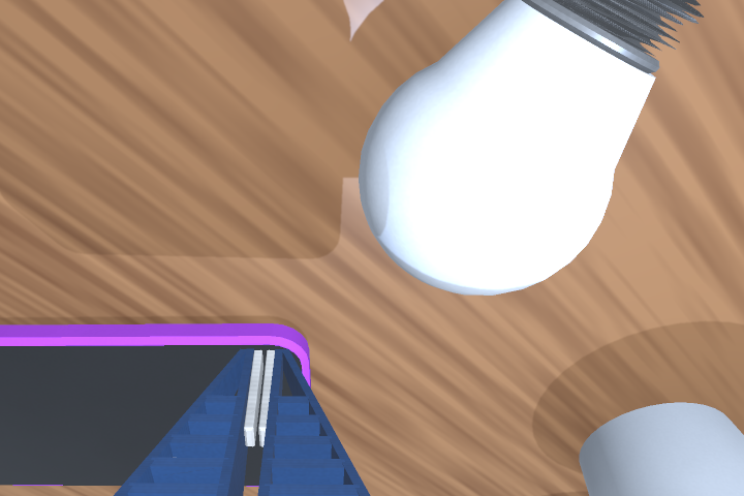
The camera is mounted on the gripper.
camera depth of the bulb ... 78 millimeters
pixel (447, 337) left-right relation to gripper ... right
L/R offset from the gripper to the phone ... left 72 millimeters
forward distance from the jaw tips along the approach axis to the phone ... 29 millimeters
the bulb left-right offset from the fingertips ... right 40 millimeters
